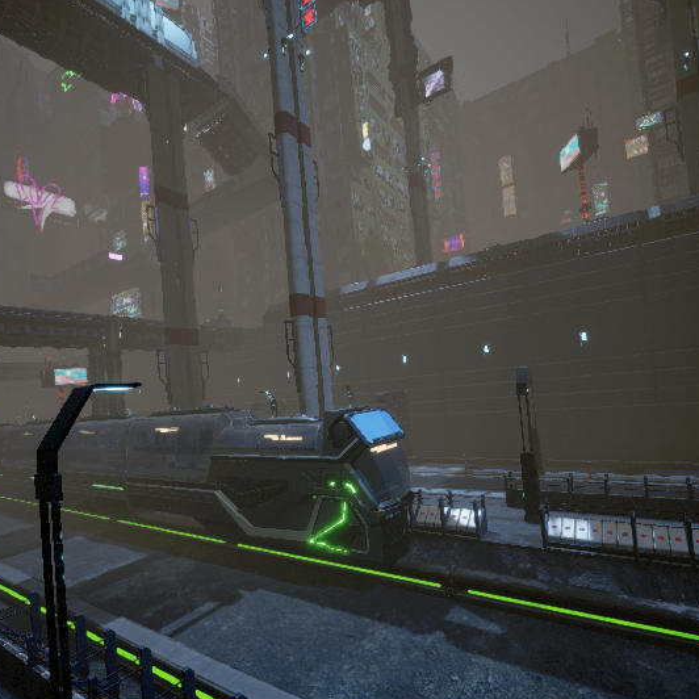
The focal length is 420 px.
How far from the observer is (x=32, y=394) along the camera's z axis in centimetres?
6947

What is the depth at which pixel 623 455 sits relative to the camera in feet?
78.8

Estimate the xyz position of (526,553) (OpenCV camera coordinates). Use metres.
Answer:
(5.48, 6.40, 12.85)

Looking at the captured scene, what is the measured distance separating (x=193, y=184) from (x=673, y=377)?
64.2m

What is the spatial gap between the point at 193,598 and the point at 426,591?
25.0ft

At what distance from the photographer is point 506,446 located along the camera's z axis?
90.2 ft

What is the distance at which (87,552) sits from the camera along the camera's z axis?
61.1 feet

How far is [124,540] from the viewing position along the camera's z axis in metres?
19.9

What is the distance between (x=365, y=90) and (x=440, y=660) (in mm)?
60270

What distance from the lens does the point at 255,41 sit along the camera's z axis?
189 feet

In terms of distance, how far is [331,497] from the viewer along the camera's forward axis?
13701 mm

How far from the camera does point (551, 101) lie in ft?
271

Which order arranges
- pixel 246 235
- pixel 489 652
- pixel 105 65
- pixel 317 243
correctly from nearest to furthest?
pixel 489 652
pixel 317 243
pixel 105 65
pixel 246 235

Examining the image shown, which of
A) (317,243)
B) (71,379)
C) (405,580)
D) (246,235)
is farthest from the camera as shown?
(246,235)

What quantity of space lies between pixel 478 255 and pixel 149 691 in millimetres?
28708

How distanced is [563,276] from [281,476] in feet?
69.6

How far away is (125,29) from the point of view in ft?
93.2

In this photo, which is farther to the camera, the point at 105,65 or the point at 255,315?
the point at 255,315

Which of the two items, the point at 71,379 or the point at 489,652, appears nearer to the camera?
the point at 489,652

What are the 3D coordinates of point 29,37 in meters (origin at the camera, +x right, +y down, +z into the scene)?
(-19.06, -18.44, 25.75)

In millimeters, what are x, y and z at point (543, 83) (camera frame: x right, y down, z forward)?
(36223, -49596, 83427)

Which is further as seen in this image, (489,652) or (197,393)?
(197,393)

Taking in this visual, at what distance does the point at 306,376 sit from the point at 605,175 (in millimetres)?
80312
